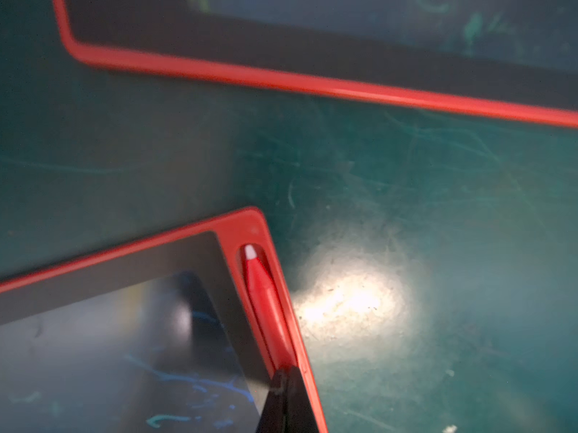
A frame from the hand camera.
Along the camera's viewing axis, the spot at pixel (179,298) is 3.1in out.
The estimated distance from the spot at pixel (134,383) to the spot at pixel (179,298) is 1.6in.
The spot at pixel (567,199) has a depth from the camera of 3.4in.
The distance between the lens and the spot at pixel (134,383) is 3.4in.
